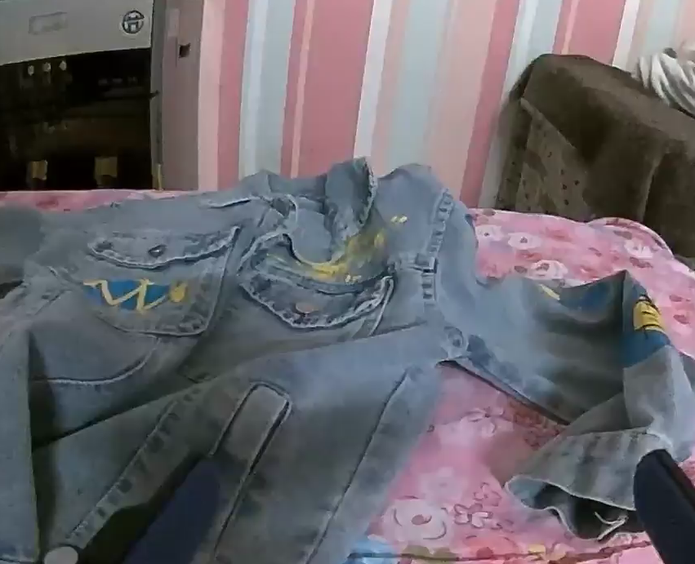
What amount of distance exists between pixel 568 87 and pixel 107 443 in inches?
32.07

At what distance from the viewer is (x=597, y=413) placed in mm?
279

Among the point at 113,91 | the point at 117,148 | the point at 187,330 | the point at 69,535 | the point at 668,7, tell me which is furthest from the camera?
the point at 668,7

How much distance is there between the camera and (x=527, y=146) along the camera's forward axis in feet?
3.056

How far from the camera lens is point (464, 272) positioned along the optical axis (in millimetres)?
366

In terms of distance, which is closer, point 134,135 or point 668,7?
point 134,135

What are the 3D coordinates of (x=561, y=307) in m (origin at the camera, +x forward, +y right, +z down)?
(0.394, 0.178, 0.020)

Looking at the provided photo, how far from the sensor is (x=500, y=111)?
3.197 feet

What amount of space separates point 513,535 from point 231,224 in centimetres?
33.0

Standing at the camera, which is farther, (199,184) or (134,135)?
(199,184)

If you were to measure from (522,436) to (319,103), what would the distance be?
0.838m

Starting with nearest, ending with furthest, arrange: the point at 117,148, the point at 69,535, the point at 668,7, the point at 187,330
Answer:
the point at 69,535 < the point at 187,330 < the point at 117,148 < the point at 668,7

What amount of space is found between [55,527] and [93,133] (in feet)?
2.143

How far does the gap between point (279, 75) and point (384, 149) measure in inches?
10.50

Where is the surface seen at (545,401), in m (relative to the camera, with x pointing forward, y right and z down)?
(0.289, 0.122, 0.074)

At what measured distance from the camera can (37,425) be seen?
20.6 cm

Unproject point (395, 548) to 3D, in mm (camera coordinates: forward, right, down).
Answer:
(214, 19, 126)

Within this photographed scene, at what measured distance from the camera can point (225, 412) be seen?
0.768 ft

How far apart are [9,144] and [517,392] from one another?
81.0 cm

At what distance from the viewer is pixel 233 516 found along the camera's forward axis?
214mm

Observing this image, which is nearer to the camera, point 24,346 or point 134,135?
point 24,346

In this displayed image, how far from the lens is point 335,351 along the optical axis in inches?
10.50

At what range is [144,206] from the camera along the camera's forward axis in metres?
0.499
